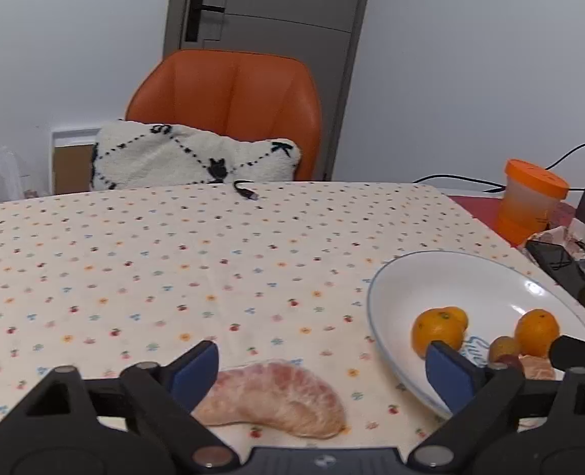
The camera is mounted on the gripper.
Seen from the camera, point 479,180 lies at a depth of 1067 mm.
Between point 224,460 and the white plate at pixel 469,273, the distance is 317 mm.
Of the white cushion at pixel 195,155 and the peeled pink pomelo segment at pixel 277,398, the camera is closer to the peeled pink pomelo segment.
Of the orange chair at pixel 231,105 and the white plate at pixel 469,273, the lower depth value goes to the white plate.
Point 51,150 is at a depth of 1325 mm.
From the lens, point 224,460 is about 58 mm away.
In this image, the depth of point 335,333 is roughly 275 mm.
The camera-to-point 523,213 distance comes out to 454 mm.
